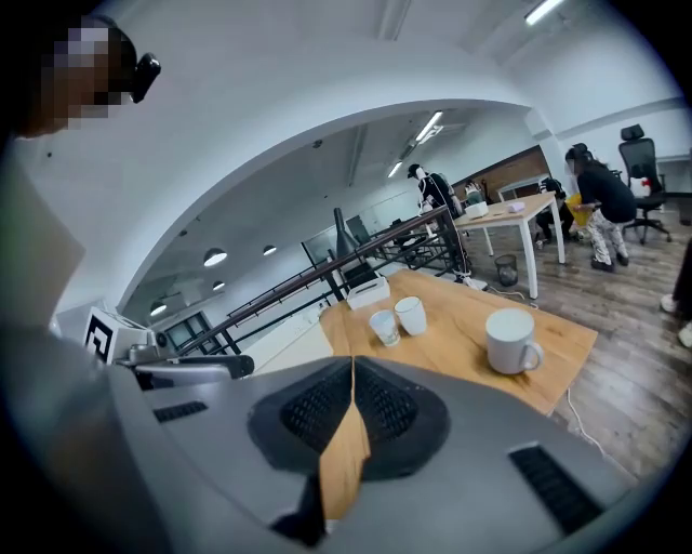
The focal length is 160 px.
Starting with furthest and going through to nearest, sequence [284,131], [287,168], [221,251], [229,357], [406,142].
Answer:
[406,142]
[287,168]
[221,251]
[284,131]
[229,357]

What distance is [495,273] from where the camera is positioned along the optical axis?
1632 millimetres

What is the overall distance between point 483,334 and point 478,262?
240.5 centimetres

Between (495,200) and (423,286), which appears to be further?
(495,200)

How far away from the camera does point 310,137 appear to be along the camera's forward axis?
4.017 ft

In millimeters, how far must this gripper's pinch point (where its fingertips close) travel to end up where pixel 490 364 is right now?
318

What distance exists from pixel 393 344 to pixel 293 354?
0.29 metres

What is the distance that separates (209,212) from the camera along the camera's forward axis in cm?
288.2

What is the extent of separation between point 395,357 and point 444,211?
152.5 cm

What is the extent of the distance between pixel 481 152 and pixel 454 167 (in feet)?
3.63

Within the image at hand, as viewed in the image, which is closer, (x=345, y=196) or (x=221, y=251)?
(x=221, y=251)

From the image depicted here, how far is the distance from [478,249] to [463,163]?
327.6cm

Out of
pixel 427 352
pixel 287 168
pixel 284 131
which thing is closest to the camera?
pixel 427 352

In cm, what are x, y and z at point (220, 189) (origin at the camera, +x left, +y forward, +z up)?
(128.2, 119.4, 82.6)

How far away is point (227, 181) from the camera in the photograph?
1.16 metres

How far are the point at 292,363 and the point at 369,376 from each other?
432 mm

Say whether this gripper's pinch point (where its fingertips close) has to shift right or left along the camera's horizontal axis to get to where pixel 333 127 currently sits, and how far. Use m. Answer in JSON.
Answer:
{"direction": "left", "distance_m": 0.180}

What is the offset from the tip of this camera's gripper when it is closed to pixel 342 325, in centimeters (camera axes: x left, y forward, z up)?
(4.4, 61.0, -17.0)

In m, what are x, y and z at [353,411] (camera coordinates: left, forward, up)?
(0.001, 0.291, -0.293)

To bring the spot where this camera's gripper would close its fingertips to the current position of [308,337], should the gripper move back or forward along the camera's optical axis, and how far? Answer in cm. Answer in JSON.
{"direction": "forward", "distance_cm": 36.8}

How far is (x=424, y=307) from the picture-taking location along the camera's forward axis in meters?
0.54

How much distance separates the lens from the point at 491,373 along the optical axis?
0.21 meters

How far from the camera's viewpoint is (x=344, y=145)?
135.13 inches

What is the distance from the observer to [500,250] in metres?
2.00

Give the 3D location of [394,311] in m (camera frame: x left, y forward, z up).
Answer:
(-0.159, 0.617, -0.138)

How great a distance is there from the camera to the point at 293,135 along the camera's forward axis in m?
1.11

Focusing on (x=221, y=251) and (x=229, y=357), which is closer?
(x=229, y=357)
